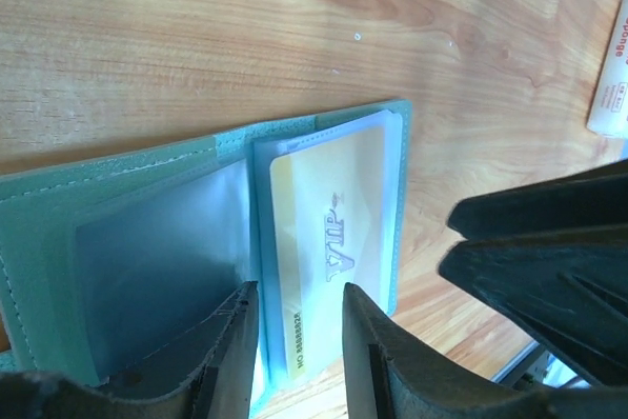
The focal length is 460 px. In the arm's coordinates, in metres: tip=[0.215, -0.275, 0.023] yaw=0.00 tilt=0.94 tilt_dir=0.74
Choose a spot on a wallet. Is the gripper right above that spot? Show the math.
Wallet: at (119, 236)
Going straight down, the gripper lands at: (288, 287)
Gap right in the picture ~ -0.052 m
Gap up in the picture ~ 0.029 m
Picture right, in the arm's axes = (cos(yaw), sin(yaw)) = (cos(0.00), sin(0.00)) = (1.000, 0.000)
Picture up, in the arm's axes = (-sin(yaw), cos(yaw)) = (0.000, 1.000)
Move = gap right * picture right + gap up * picture up = -0.052 * (1.000, 0.000) + 0.029 * (0.000, 1.000) = (-0.052, 0.029) m
New position = tip + move = (0.215, -0.275) + (-0.052, 0.029) = (0.163, -0.246) m
Distance to move = sqrt((-0.052)**2 + 0.029**2) = 0.060 m
Lined up (within 0.02 m)? 0.060 >= 0.02, so no
